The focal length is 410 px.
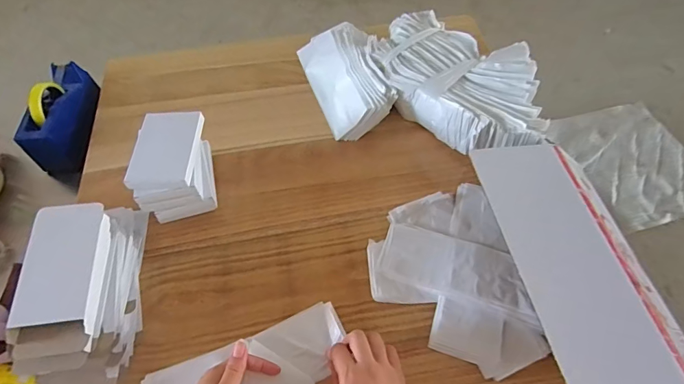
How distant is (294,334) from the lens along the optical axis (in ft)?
1.729

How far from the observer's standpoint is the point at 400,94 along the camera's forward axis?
68.5cm

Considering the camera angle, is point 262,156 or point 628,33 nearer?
point 262,156

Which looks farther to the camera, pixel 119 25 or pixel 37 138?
pixel 119 25

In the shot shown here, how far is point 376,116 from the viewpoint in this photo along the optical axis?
687mm

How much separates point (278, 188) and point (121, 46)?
1423 mm

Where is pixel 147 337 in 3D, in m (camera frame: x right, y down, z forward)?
(-0.263, 0.196, 0.526)

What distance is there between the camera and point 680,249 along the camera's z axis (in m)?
1.157

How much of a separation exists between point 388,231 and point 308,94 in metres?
0.323

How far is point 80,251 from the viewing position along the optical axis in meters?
0.474

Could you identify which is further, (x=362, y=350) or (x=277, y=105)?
(x=277, y=105)

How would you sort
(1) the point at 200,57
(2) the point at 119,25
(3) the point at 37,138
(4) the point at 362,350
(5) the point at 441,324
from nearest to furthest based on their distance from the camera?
1. (4) the point at 362,350
2. (5) the point at 441,324
3. (3) the point at 37,138
4. (1) the point at 200,57
5. (2) the point at 119,25

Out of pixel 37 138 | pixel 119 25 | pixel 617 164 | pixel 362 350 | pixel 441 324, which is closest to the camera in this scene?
pixel 362 350

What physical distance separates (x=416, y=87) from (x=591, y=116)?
1.039 meters

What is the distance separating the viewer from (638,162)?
133.2 cm

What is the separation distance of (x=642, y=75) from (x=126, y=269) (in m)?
1.864

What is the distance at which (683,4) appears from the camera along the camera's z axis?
182.9 centimetres

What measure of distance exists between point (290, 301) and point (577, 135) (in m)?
1.218

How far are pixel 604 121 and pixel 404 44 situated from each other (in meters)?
1.032

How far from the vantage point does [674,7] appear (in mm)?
1819

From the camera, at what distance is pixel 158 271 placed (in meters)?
0.576

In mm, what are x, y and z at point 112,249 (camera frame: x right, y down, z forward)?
(-305, 77, 516)

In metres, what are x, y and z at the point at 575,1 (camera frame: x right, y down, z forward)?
(0.984, -0.810, 1.808)
